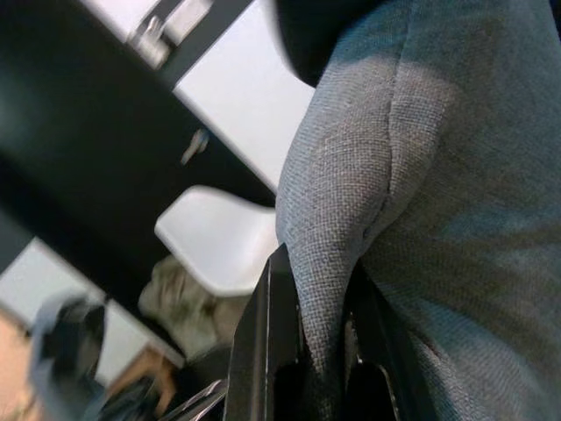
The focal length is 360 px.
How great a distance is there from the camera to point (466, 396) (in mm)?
82

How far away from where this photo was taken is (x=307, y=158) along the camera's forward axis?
89 millimetres

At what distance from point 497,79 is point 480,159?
22 mm

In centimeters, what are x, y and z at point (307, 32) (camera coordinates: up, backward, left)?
(6.0, -12.3, -0.9)

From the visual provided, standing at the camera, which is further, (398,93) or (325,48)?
(325,48)

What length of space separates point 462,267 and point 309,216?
4.8cm

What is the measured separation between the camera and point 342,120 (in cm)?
8.8

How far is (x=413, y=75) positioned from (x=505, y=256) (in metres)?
0.058

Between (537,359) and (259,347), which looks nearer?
(259,347)

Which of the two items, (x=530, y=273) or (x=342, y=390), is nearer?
(x=342, y=390)

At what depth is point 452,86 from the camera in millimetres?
89

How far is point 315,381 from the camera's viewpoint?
68 mm

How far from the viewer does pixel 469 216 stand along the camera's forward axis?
0.098 meters

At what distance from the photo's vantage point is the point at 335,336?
0.072 m

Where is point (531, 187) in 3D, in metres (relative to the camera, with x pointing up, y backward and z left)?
(0.006, -0.106, -0.075)

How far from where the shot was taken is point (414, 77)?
0.087 m

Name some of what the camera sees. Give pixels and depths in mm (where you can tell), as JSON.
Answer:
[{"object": "white chair", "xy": [220, 238]}, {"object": "grey fabric", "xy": [455, 220], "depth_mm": 96}]

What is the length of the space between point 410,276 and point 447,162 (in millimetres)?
31
